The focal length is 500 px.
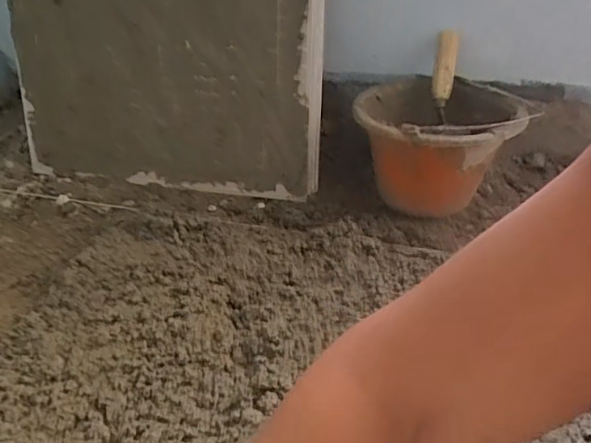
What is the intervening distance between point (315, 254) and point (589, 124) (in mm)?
582

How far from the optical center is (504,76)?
88.9 centimetres

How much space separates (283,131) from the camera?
0.828m

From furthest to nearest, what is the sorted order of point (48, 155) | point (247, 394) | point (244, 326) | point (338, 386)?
point (48, 155) > point (244, 326) > point (247, 394) > point (338, 386)

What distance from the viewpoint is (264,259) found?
0.683 meters

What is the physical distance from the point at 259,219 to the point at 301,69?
0.252 m

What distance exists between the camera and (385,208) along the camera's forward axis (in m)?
0.832

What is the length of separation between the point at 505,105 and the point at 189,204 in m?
0.558

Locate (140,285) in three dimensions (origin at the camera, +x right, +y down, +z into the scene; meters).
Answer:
(-0.209, 0.086, 0.661)

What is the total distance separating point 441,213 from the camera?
31.98 inches

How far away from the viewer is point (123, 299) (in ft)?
2.104

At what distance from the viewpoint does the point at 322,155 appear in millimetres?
989

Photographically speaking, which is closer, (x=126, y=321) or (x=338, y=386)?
(x=338, y=386)

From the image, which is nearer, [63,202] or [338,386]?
[338,386]

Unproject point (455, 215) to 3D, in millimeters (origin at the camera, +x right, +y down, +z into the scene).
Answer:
(257, -10, 818)

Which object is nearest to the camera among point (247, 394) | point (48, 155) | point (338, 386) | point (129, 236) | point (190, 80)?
point (338, 386)

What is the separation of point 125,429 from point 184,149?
521mm

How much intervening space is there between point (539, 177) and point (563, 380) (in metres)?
0.802

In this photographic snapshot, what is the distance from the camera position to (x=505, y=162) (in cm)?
94.8

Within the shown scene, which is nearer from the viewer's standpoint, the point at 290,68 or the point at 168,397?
the point at 168,397

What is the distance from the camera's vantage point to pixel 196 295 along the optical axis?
62.8 centimetres

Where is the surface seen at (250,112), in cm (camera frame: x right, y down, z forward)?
(-7.4, -17.7, 81.2)

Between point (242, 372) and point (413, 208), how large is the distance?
0.397 meters
